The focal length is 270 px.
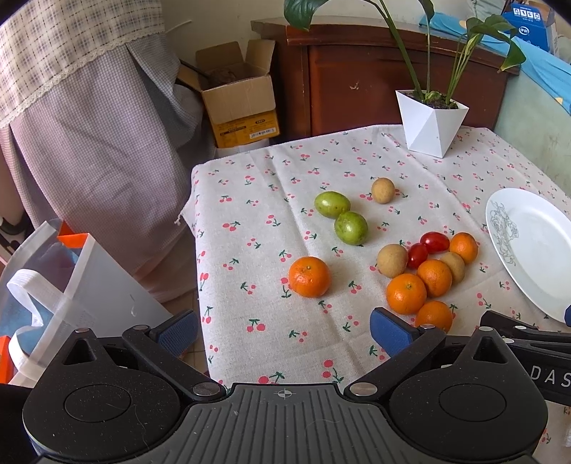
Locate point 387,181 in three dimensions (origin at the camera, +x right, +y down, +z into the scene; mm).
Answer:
(109, -55, 272)

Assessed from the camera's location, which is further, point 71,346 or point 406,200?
point 406,200

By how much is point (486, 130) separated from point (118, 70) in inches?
26.42

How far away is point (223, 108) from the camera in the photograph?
440mm

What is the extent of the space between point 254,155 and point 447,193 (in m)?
0.262

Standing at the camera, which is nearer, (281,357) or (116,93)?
(281,357)

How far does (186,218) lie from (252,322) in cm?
24.8

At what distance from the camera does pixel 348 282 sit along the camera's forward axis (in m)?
0.217

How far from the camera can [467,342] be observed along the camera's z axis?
0.243ft

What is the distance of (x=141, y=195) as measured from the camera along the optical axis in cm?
40.9

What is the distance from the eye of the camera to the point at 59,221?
30.9 cm

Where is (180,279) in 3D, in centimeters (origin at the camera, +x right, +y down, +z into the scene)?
(-23.8, 10.4, 56.6)

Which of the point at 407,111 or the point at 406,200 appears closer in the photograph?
the point at 406,200

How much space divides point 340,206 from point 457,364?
0.204 metres

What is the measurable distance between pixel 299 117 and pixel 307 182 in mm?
155

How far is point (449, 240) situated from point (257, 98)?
392mm

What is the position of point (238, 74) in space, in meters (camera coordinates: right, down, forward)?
(-0.124, -0.419, 0.614)

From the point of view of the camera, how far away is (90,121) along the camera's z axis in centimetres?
29.1

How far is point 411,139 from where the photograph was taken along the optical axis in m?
0.356

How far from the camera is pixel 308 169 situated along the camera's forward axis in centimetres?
33.6

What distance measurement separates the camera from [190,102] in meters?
0.408

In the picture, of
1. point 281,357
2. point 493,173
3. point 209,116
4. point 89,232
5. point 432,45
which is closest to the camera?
point 281,357

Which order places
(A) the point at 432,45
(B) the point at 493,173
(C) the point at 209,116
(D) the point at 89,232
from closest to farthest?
(A) the point at 432,45
(B) the point at 493,173
(D) the point at 89,232
(C) the point at 209,116
